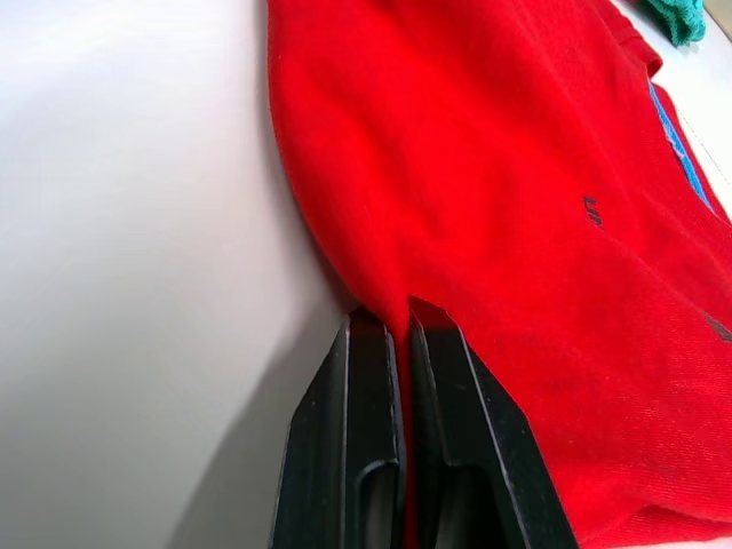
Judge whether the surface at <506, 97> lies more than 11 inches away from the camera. nope
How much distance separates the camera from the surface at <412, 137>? ~4.8 inches
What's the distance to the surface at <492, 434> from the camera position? ~2.4 inches
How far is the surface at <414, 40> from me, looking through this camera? ~5.7 inches
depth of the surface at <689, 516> ~4.5 inches
